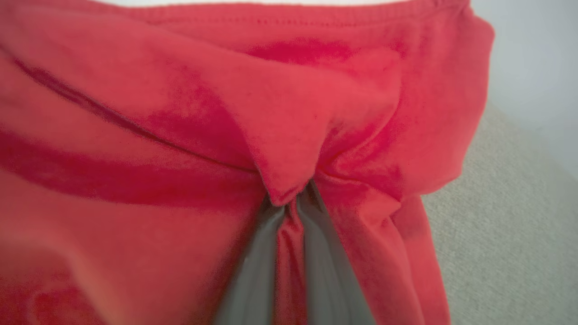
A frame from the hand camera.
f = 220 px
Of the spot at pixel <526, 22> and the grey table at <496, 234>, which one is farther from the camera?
The spot at pixel <526, 22>.

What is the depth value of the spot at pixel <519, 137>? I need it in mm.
178 mm.

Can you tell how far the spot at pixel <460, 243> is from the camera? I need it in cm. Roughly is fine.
13 cm.

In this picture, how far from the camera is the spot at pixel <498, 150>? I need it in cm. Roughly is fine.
16 cm.

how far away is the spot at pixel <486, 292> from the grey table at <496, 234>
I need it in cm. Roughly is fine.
4 cm.

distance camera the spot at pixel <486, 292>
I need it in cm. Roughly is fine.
12 cm.

